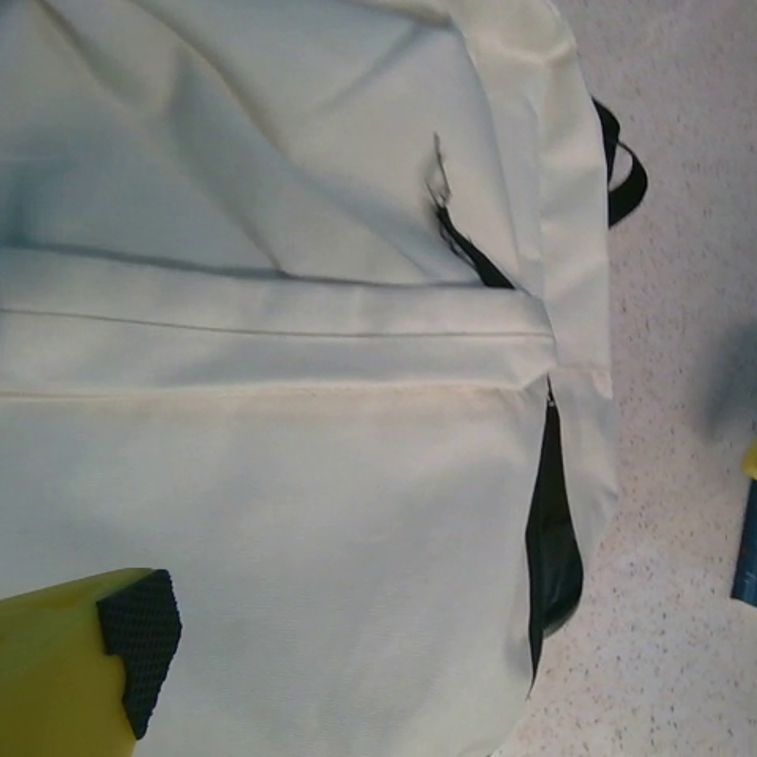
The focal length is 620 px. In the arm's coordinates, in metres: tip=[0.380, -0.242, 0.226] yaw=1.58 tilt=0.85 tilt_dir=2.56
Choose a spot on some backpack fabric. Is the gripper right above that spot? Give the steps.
Backpack fabric: pixel (284, 267)
Where the gripper would land: (252, 546)
Offset right in the picture ≈ 0.002 m
Offset up in the picture ≈ 0.099 m
Picture right, in the arm's axes = (cos(yaw), sin(yaw)) = (cos(1.58), sin(1.58)) = (-0.009, 1.000)
Picture up, in the arm's axes = (-sin(yaw), cos(yaw)) = (-1.000, -0.009)
Move = offset right * picture right + offset up * picture up = 0.002 * (-0.009, 1.000) + 0.099 * (-1.000, -0.009) = (-0.099, 0.001) m
New position = tip + move = (0.380, -0.242) + (-0.099, 0.001) = (0.281, -0.241) m
Distance to move = sqrt((-0.099)^2 + 0.001^2) = 0.099 m
Lined up (within 0.02 m)? 0.099 >= 0.02, so no
